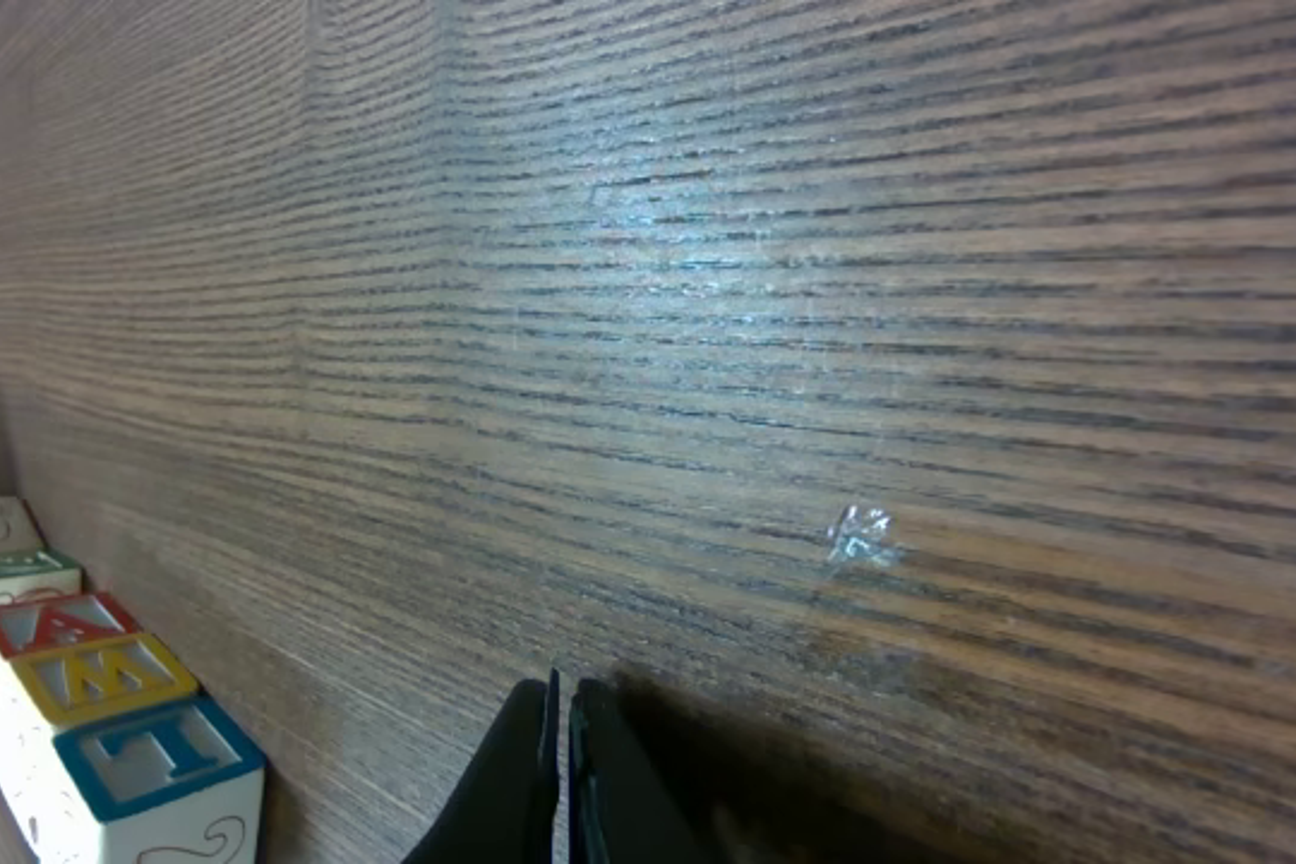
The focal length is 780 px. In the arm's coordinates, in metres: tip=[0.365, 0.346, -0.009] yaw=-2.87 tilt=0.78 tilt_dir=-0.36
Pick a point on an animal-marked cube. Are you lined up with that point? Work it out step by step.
Animal-marked cube: pixel (159, 795)
Where the gripper would land, going straight down: (592, 704)
Offset right in the image ≈ -0.083 m
Offset up in the image ≈ -0.031 m
Image right, in the arm's axes = (cos(yaw), sin(yaw)) = (cos(-2.87), sin(-2.87)) = (-0.963, -0.268)
Image up, in the arm's axes = (-sin(yaw), cos(yaw)) = (0.268, -0.963)
Move = offset right × image right + offset up × image up = -0.083 × (-0.963, -0.268) + (-0.031) × (0.268, -0.963) = (0.072, 0.052) m
Goal = tip + move = (0.365, 0.346) + (0.072, 0.052) = (0.437, 0.398) m
Distance to move = √(0.072² + 0.052²) = 0.089 m
Lined up (within 0.02 m)? 0.089 ≥ 0.02, so no
